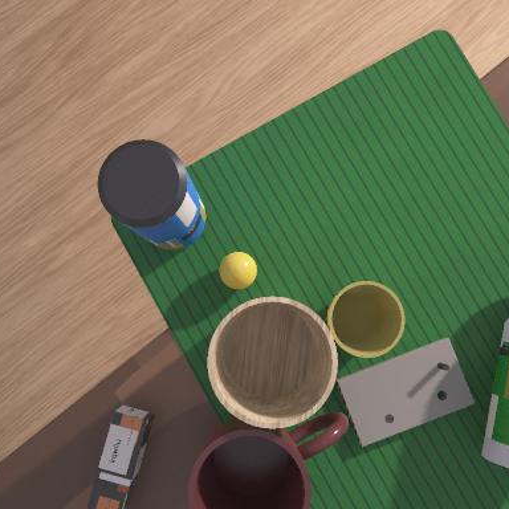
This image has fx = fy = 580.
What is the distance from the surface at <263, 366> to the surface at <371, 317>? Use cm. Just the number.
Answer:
9
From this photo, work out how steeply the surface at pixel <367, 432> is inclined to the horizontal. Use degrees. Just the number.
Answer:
0
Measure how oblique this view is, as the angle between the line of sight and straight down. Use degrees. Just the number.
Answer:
5
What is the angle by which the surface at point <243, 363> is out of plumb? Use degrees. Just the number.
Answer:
90
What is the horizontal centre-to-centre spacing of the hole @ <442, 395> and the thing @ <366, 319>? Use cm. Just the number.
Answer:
9
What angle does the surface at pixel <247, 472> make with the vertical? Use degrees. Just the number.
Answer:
90
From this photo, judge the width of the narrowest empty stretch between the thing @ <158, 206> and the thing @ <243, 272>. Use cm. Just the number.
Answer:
3
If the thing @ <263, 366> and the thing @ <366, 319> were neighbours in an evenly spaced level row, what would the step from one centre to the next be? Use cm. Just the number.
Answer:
7
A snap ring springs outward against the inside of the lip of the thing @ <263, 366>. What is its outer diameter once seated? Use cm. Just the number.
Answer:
8
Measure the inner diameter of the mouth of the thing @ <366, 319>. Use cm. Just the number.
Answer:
5
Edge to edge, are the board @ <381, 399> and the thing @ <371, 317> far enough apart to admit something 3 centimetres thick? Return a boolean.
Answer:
False
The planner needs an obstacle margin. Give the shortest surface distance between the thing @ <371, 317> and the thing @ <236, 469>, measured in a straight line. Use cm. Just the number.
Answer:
4
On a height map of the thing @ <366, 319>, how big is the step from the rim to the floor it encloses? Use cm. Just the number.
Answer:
5
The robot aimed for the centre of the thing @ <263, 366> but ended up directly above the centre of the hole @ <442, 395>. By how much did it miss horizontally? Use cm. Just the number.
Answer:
14
